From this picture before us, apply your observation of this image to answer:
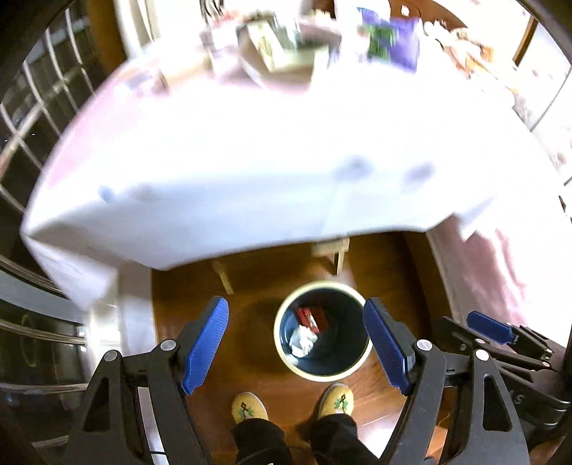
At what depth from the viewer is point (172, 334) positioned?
2.076ft

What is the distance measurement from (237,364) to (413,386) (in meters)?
0.707

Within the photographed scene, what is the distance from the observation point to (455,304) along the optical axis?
51.8 cm

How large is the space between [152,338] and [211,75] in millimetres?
788

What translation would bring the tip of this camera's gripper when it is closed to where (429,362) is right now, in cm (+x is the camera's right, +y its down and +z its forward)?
(5.4, 1.3, -6.8)

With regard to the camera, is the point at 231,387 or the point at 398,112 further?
the point at 231,387

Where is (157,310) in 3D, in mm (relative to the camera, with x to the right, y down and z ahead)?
(-481, 254, 657)

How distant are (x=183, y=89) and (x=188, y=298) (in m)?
0.678

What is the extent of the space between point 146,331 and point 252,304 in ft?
1.320

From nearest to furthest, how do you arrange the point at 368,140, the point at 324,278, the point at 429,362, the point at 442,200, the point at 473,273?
the point at 429,362, the point at 368,140, the point at 442,200, the point at 473,273, the point at 324,278

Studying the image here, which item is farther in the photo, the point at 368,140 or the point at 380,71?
the point at 380,71

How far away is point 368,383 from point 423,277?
434mm

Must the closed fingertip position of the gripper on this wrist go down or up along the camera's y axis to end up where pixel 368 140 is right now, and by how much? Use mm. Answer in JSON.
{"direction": "up", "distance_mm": 110}

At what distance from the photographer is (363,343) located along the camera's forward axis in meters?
0.472

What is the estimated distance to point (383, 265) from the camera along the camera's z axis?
79.3 centimetres

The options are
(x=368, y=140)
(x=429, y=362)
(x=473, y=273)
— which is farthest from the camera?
(x=473, y=273)

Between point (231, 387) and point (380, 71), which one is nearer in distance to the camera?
point (380, 71)

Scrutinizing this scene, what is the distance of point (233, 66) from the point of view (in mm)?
192

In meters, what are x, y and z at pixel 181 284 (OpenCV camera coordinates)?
(-0.392, 0.157, 0.706)

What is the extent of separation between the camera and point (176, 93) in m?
0.171

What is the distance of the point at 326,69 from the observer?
0.191 meters

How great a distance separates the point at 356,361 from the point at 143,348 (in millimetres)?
666

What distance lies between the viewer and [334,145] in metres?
0.143

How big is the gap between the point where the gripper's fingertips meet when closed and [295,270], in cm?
64.0

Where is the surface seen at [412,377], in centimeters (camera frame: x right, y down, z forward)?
(4.6, 5.2, 6.2)

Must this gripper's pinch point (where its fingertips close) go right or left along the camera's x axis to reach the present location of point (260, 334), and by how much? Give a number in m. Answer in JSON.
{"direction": "left", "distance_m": 0.104}

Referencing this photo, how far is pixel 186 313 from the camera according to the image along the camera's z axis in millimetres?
669
